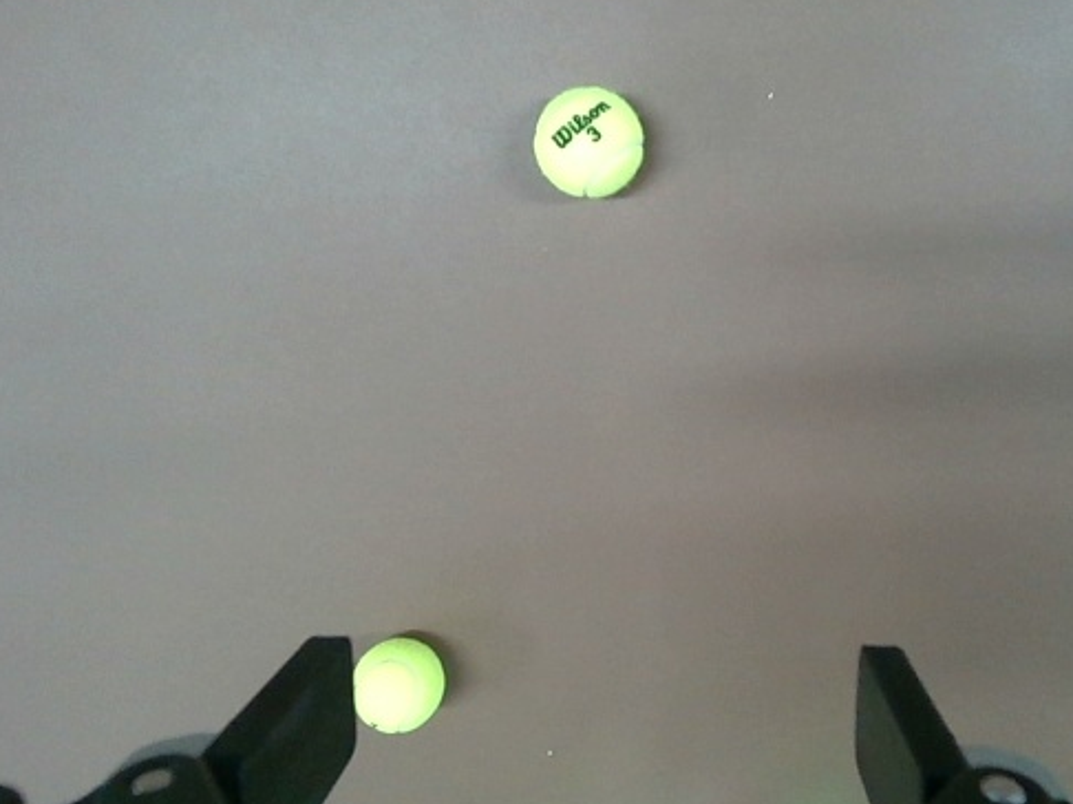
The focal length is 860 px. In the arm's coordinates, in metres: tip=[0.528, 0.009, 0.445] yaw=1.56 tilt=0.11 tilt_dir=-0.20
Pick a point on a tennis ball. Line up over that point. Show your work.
Tennis ball: pixel (588, 129)
Spot straight below the gripper: (658, 332)
Offset right in the picture ≈ -0.038 m
Offset up in the picture ≈ 0.136 m
Picture right, in the arm's axes = (cos(yaw), sin(yaw)) = (cos(1.56), sin(1.56)) = (0.011, 1.000)
Picture up, in the arm's axes = (-sin(yaw), cos(yaw)) = (-1.000, 0.011)
Move = offset right × picture right + offset up × picture up = -0.038 × (0.011, 1.000) + 0.136 × (-1.000, 0.011) = (-0.136, -0.037) m
Goal = tip + move = (0.528, 0.009) + (-0.136, -0.037) = (0.392, -0.028) m
Length of the move = √((-0.136)² + (-0.037)²) = 0.141 m
Lined up before moving (within 0.02 m)? 0.141 ≥ 0.02, so no
